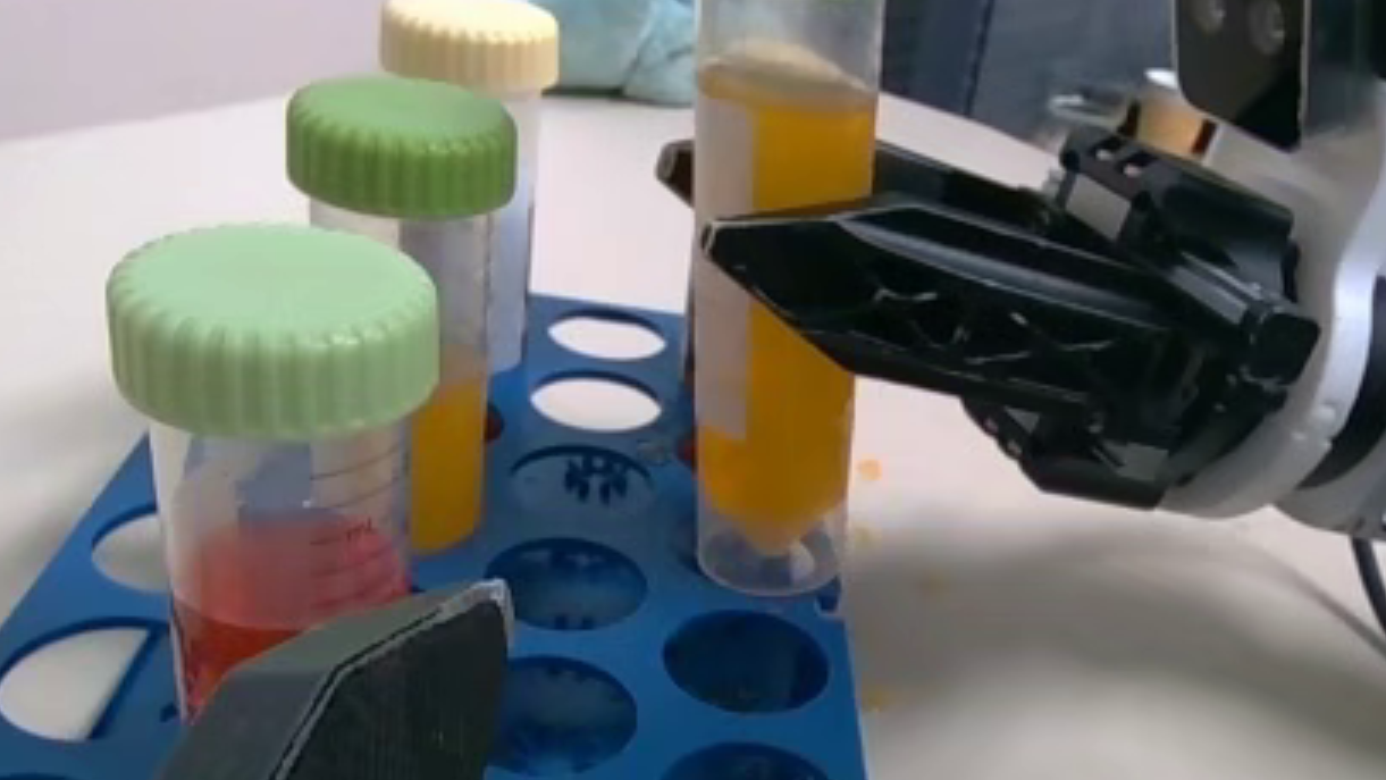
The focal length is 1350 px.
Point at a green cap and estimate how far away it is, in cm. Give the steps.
Position in the image: (253, 328)
Edge pixels: (110, 333), (437, 333)
Apparent size = 437 - 110 = 327 px
True size: about 3.4 cm
Distance from the camera = focal length * true size / apparent size = 1350 * 3.4 / 327 = 14.0 cm
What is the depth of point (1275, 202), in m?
0.24
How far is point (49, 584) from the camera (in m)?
0.21
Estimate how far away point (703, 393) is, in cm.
23.0
